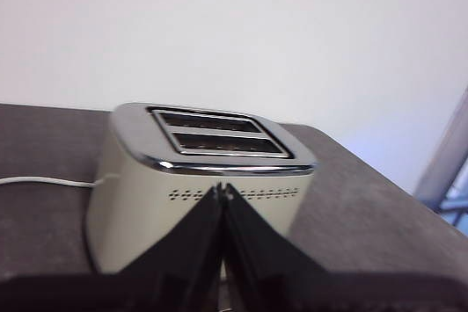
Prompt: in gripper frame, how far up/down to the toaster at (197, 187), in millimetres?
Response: down: 135 millimetres

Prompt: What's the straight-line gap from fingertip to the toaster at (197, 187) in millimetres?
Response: about 272 millimetres

